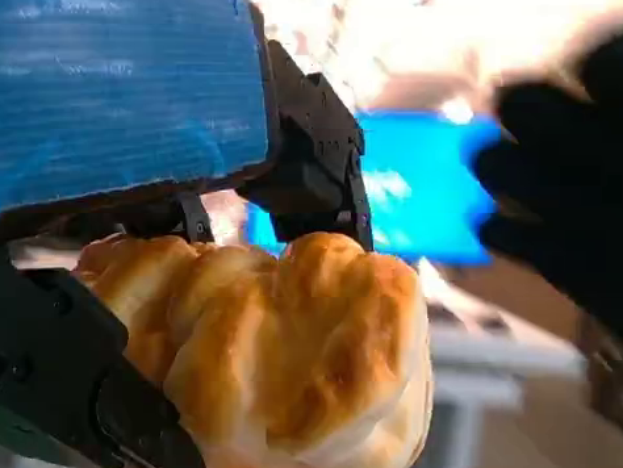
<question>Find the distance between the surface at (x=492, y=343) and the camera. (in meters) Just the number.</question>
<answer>1.055</answer>
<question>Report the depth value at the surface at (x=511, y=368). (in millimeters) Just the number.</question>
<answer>1067</answer>
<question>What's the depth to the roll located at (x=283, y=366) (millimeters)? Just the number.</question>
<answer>118</answer>
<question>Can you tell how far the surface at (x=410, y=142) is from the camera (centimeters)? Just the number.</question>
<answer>124.0</answer>
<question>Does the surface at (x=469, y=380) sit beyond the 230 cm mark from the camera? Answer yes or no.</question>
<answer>No</answer>
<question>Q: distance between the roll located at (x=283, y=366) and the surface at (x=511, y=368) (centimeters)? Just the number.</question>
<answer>106.2</answer>
